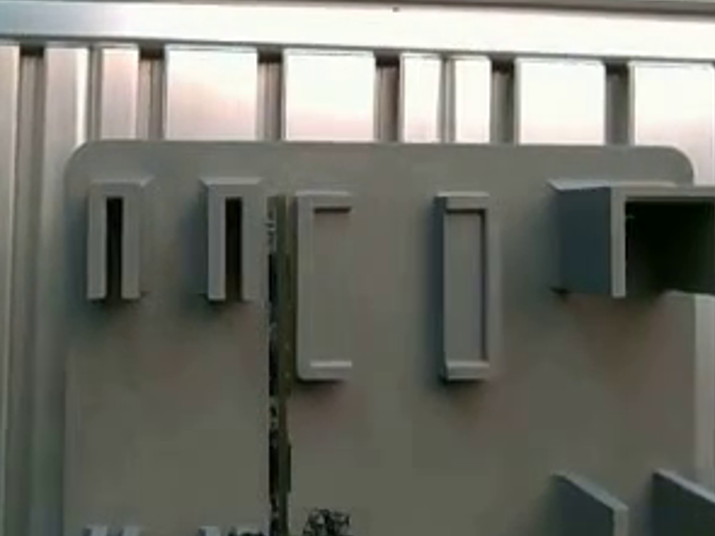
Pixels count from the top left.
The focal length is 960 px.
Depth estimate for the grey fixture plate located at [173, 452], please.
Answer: Roughly 309 mm.
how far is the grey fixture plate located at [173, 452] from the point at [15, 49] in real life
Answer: Roughly 140 mm.
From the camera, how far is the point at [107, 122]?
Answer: Roughly 304 mm.
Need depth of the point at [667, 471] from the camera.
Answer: Roughly 338 mm.
